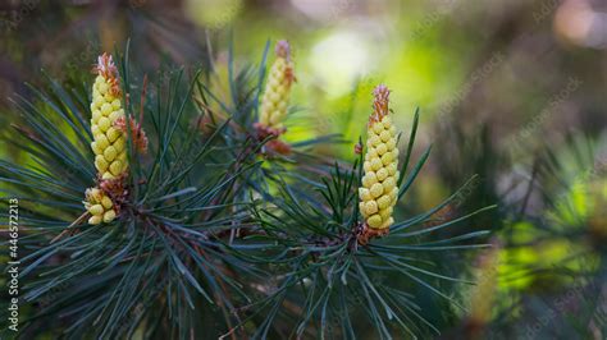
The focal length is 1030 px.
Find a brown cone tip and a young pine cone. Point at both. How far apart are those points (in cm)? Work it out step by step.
Brown cone tip: pixel (379, 104), depth ≈ 30.9 cm
Young pine cone: pixel (379, 166), depth ≈ 30.7 cm
Gap across the image ≈ 1.9 cm
Depth gap = 30.9 - 30.7 = 0.2 cm
Total distance = sqrt(gap across the image^2 + depth gap^2) = sqrt(1.9^2 + 0.2^2) = 1.9 cm
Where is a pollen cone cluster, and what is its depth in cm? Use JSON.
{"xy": [106, 139], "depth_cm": 31.0}
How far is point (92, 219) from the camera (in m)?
0.310
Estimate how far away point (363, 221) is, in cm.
32.5
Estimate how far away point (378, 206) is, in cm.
31.3
